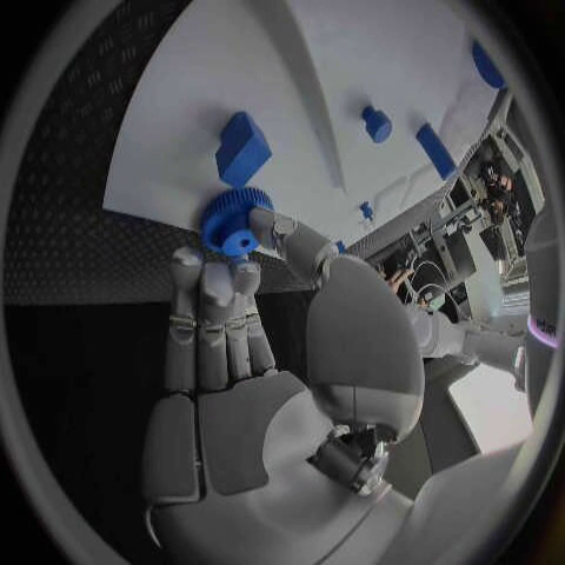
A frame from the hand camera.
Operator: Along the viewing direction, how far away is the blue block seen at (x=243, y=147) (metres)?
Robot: 0.052m
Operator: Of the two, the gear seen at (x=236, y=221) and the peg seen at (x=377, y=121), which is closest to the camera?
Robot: The peg
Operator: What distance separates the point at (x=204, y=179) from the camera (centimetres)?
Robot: 8.3cm
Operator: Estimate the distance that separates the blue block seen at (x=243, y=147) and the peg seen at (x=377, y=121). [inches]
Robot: 2.8in
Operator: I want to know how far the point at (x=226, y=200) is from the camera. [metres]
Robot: 0.099m
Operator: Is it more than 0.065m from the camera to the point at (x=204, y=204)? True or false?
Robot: True
